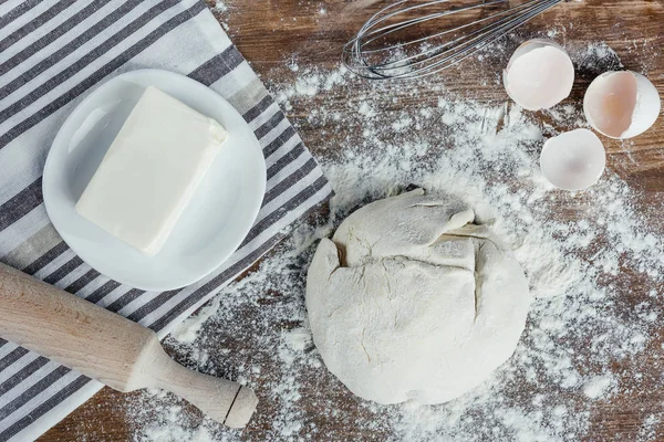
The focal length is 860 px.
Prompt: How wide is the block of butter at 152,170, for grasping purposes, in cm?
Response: 5.7

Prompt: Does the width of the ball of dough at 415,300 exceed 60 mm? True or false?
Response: True

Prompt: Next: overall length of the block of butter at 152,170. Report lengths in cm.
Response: 9.1

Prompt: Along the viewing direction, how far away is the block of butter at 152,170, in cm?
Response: 52.7

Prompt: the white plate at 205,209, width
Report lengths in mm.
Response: 136

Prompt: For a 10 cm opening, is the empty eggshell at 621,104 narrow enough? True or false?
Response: True

